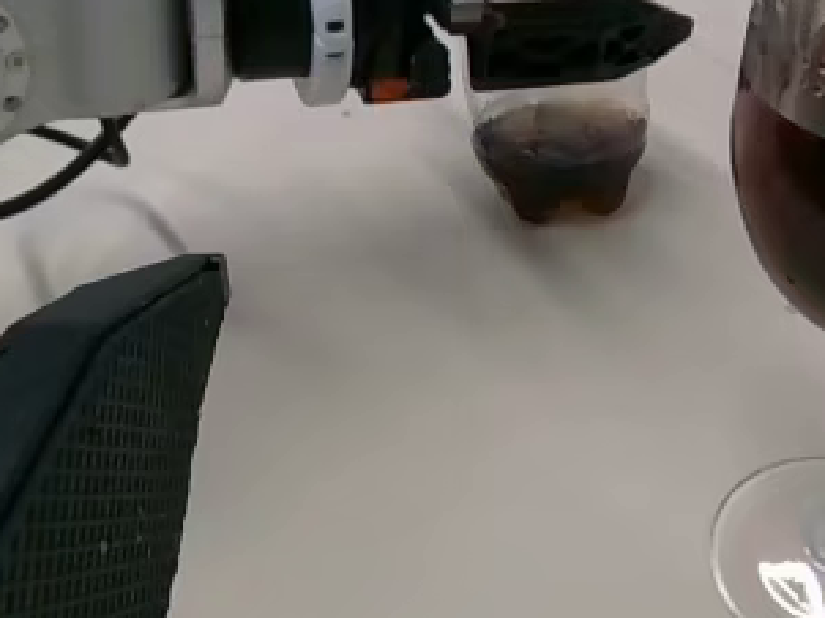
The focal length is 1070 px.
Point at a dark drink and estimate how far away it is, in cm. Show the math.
Pixel: (558, 159)
Endpoints: (479, 162), (637, 162)
Span in the image = 637 - 479 = 158 px
Real span ~ 5.7 cm
Distance = focal length * real span / span in the image = 1070 * 5.7 / 158 = 38.6 cm
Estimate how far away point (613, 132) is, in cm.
37.2
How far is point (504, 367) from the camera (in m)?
0.329
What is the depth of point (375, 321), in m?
0.351
